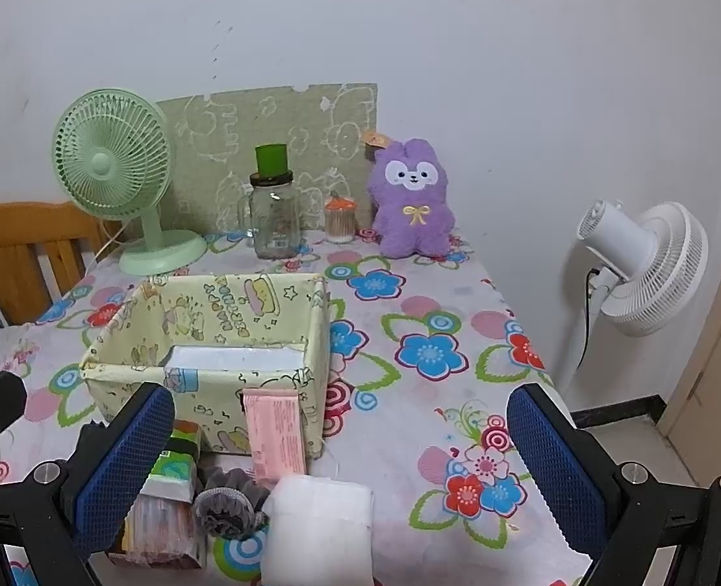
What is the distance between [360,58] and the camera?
2.090 feet

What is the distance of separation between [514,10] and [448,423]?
0.730 meters

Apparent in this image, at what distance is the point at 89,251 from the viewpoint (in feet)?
2.590

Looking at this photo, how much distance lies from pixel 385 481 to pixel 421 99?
642 mm

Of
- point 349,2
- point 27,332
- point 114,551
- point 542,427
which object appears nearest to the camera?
point 542,427

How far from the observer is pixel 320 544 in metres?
0.225

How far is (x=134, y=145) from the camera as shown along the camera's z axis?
485 millimetres

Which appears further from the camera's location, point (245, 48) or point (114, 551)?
point (245, 48)

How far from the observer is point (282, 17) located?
591mm

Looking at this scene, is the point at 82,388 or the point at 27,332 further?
the point at 27,332

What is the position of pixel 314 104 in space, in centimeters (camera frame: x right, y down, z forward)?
(-8.3, -34.7, 67.7)

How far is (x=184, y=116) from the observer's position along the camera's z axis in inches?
26.39

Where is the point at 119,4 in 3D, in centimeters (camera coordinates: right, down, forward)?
(-47.7, -57.1, 53.3)

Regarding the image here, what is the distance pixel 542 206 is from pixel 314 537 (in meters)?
0.776

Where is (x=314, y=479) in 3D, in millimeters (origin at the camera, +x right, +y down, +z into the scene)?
(-32, 138, 273)

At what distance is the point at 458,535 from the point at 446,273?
0.424 m

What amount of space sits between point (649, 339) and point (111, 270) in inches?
55.63

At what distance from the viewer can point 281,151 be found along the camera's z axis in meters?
0.600

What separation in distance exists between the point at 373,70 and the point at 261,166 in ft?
0.910

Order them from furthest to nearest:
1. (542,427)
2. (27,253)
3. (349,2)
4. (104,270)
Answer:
(27,253), (104,270), (349,2), (542,427)

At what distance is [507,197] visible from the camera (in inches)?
30.41

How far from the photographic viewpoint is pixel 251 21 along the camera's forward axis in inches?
23.18

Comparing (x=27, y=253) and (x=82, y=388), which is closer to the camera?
(x=82, y=388)
